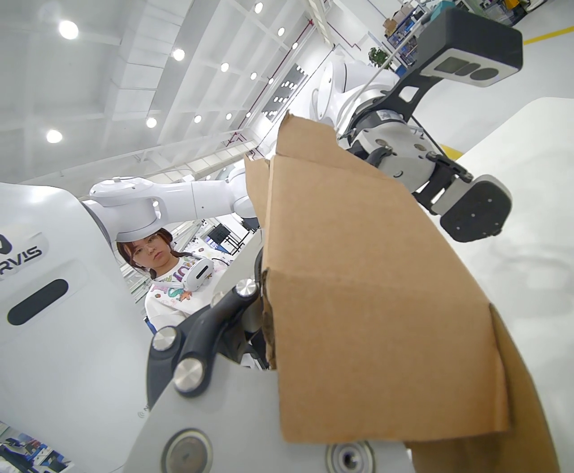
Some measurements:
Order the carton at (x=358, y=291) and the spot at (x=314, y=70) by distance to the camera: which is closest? The carton at (x=358, y=291)
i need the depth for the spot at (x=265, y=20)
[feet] 15.1 feet
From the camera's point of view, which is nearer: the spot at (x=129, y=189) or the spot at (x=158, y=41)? The spot at (x=129, y=189)
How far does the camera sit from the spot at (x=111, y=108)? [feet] 12.9 feet
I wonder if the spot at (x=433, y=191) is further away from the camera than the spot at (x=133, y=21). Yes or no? No
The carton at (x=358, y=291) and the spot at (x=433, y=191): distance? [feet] 0.6 feet
